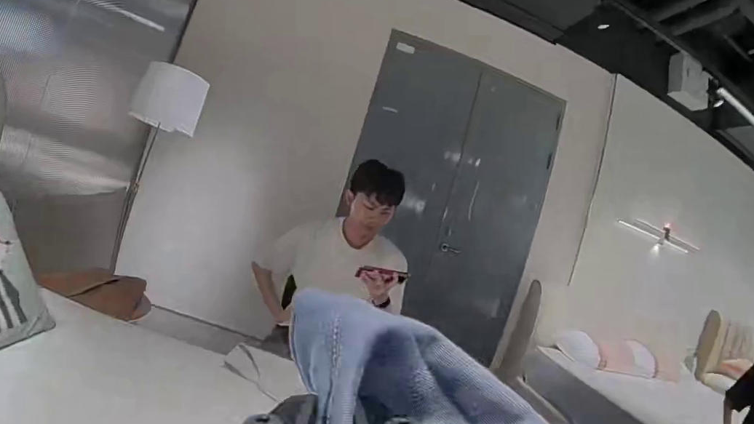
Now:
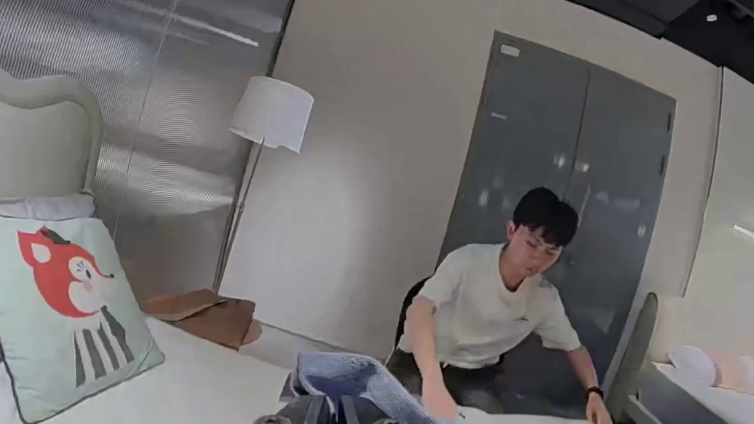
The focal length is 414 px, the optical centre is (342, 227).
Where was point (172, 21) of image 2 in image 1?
[80, 4]
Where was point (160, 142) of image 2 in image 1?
[60, 122]
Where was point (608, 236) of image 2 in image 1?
[493, 227]
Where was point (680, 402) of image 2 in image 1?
[566, 383]
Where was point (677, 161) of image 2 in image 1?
[564, 158]
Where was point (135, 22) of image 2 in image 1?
[45, 4]
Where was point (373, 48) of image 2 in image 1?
[274, 39]
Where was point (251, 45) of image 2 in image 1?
[157, 30]
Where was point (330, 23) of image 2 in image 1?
[234, 13]
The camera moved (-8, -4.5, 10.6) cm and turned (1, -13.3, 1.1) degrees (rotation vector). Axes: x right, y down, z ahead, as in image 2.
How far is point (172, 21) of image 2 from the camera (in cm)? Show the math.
Match in image 1: (80, 4)
Lens distortion: too large to triangulate
Depth ≈ 149.9 cm
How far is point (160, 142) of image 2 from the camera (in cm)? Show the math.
Match in image 1: (60, 122)
Lens distortion: too large to triangulate
Depth ≈ 167.5 cm
